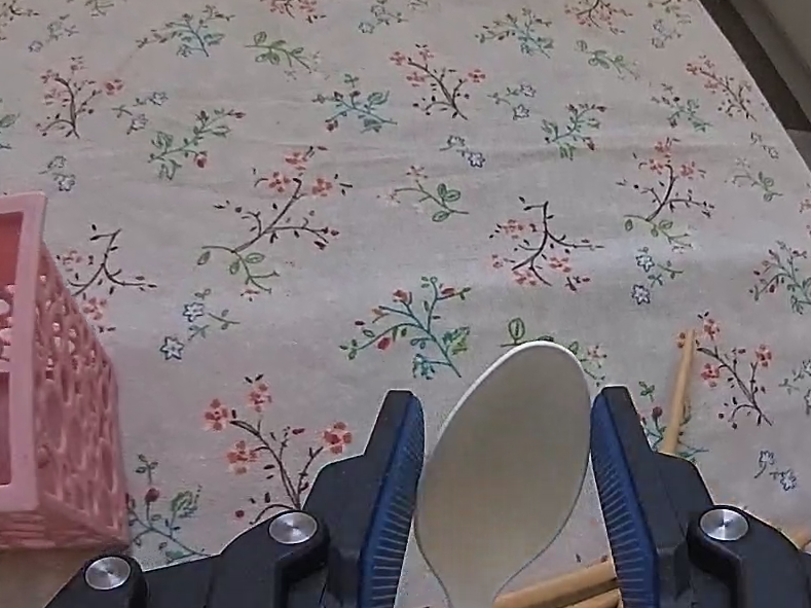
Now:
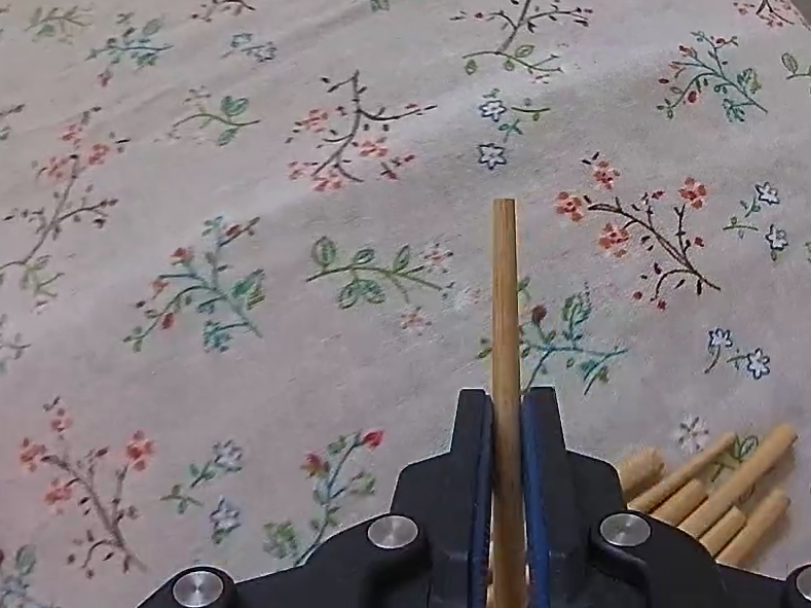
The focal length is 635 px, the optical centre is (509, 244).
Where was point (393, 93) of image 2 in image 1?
[573, 226]
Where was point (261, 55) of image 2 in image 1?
[473, 160]
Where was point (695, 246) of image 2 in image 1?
[760, 392]
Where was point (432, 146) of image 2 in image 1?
[601, 276]
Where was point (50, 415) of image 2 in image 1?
[250, 387]
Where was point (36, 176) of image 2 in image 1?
[255, 182]
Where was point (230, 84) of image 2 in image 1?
[445, 175]
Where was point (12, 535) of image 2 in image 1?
[175, 480]
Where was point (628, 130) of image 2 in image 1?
[729, 301]
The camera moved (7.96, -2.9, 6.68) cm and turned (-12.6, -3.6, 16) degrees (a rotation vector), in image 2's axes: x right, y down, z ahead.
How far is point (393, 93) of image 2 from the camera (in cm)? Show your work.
Same point in image 1: (573, 226)
Lens distortion: small
With the camera's turn undone = (573, 226) rotated by (12.6, 3.6, -16) degrees = (588, 60)
Shift in x = 588 - 393 = 195 px
Pixels from centre = 588 - 509 = 79 px
Depth = (focal length × move right - pixels from centre × move ahead) / shift = (635 × 7.96 - 79 × 6.68) / 195 = (5054.6 - 527.72) / 195 = 4526.88 / 195 = 23.2 cm
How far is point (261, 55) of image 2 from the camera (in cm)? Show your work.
Same point in image 1: (473, 160)
Lens distortion: too large to triangulate
Estimated depth ≈ 23.1 cm
